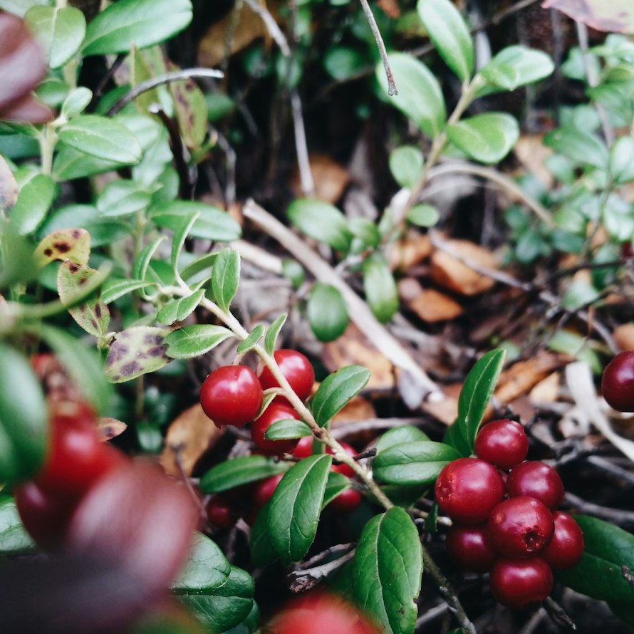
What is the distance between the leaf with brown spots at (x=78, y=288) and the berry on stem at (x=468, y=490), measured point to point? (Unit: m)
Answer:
0.050 metres
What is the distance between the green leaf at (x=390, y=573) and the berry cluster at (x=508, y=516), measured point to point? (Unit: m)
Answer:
0.015 metres
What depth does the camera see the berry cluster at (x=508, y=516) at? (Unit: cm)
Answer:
9.7 centimetres
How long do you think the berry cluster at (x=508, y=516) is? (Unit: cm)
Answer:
2.1 centimetres
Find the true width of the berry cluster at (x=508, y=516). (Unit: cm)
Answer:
1.5 centimetres
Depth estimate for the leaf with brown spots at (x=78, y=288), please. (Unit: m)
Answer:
0.097 metres
